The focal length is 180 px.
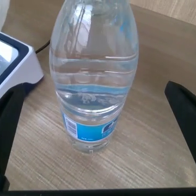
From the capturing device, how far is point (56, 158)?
24.1 cm

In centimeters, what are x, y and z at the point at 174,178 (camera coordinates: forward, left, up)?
(23.8, -9.7, -10.3)

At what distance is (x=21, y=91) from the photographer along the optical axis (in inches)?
4.42

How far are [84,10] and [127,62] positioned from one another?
0.039m

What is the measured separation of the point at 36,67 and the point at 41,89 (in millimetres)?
40

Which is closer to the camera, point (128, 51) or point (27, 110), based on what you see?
point (128, 51)

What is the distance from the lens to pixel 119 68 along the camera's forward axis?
0.357 feet

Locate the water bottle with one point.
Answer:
(93, 76)

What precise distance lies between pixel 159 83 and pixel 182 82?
3.7 centimetres

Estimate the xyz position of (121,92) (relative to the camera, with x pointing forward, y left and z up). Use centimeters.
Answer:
(12.5, -1.5, 0.4)

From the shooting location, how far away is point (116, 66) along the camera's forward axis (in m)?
0.107

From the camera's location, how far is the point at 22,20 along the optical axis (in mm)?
376

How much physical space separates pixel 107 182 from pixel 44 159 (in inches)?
3.48

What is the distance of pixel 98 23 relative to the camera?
0.092 meters

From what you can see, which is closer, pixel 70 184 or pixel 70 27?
pixel 70 27

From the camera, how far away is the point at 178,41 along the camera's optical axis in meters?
0.342

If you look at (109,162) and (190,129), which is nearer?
(190,129)

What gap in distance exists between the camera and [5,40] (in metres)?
0.256
